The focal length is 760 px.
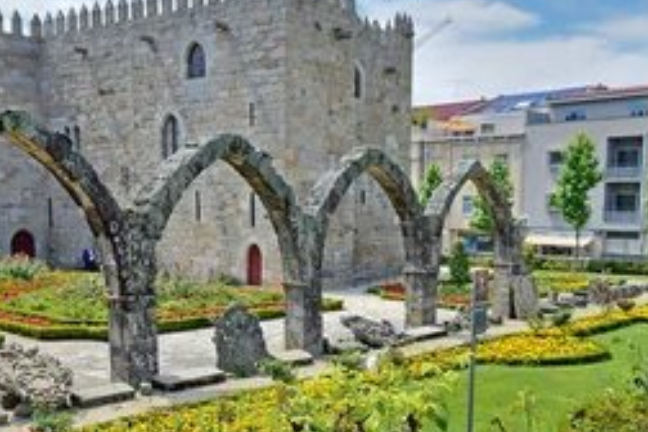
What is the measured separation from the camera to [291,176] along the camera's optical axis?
83.6 ft

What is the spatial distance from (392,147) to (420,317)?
13975 millimetres

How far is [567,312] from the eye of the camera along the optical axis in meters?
18.1

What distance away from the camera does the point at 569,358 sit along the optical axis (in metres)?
14.0

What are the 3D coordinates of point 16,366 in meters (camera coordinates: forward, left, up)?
(10.46, 4.33, -2.12)

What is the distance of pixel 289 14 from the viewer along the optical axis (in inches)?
985

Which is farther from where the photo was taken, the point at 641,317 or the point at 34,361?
the point at 641,317

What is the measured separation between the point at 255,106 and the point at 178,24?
4.49 metres

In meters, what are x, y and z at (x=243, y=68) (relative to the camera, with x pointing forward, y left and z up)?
(26.00, 2.76, 4.92)

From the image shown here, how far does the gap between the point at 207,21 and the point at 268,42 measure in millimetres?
2814

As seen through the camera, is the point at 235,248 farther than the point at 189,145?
Yes

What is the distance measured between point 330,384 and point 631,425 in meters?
6.86

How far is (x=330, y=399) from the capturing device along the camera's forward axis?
3679 millimetres

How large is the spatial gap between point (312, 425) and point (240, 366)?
944cm

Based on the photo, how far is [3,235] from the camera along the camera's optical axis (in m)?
30.1

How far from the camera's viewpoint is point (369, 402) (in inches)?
138

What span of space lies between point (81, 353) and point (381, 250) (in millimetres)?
16485

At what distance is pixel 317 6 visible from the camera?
26278 mm

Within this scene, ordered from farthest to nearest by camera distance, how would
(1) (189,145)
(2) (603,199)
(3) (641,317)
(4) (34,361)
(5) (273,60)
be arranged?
(2) (603,199) > (5) (273,60) > (3) (641,317) > (1) (189,145) > (4) (34,361)

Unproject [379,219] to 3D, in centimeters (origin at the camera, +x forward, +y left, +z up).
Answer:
(2949, -207, -20)

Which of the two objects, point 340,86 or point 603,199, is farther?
point 603,199

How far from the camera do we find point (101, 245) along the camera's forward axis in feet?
38.7

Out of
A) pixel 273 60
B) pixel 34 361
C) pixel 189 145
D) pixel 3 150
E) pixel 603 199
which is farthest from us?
pixel 603 199
